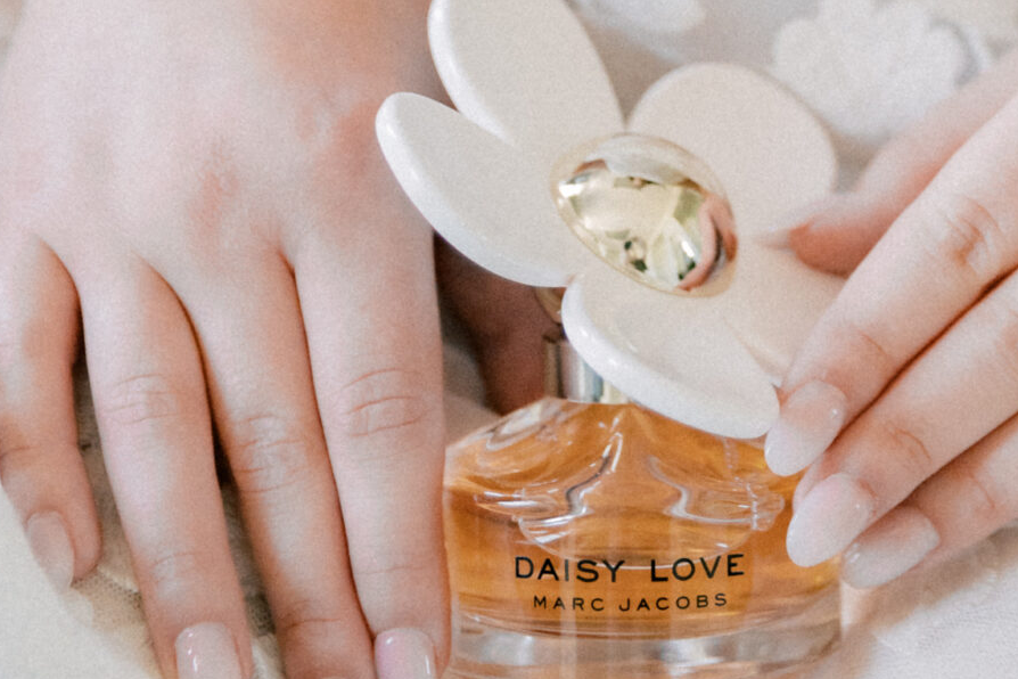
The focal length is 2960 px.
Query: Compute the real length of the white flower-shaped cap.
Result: 0.081 m
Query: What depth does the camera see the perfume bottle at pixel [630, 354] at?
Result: 0.460 m
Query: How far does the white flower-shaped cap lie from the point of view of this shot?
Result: 0.483 m
